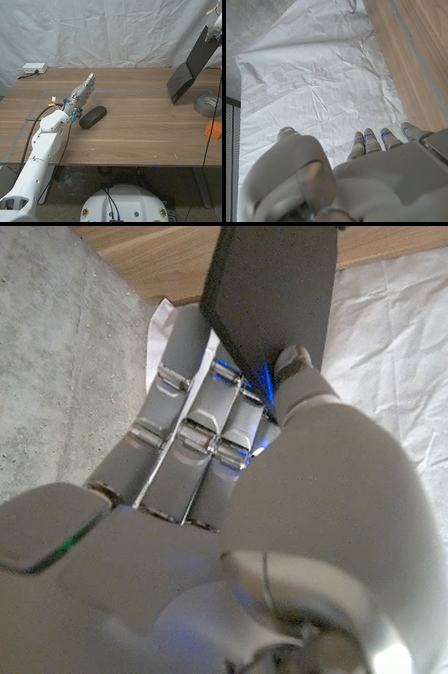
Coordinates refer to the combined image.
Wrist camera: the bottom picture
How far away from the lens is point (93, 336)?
570mm

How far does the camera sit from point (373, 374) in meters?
0.469

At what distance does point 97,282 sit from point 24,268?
142 mm

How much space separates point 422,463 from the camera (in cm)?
42.0

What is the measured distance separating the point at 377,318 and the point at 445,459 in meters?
0.251

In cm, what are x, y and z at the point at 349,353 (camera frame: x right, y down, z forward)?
(22.8, -16.1, 48.8)

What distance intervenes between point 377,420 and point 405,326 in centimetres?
15.8

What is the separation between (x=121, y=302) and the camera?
2.071ft

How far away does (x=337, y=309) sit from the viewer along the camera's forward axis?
20.31 inches

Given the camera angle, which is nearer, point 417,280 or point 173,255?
point 417,280

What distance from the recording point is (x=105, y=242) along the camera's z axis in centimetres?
53.9

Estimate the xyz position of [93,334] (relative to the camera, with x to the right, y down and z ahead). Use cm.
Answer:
(-25.4, -20.9, 56.9)

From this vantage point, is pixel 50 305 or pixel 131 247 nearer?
pixel 50 305

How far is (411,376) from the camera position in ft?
1.457

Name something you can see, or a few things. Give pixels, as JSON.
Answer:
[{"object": "album", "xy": [273, 300]}]

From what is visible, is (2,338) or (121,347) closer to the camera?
(2,338)

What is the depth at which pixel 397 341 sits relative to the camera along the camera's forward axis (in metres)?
0.459

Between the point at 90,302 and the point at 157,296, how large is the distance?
0.159m
